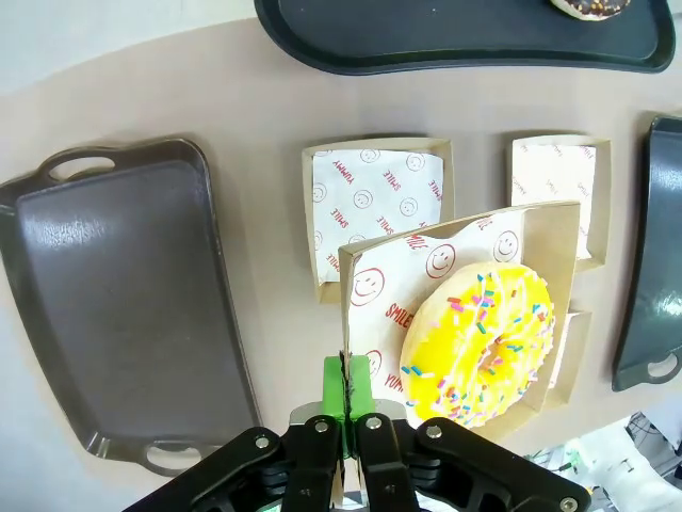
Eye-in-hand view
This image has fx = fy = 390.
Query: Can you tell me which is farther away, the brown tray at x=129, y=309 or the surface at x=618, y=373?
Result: the surface at x=618, y=373
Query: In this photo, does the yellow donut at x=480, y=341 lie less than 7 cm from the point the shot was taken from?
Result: no
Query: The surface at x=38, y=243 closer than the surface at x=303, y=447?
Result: no
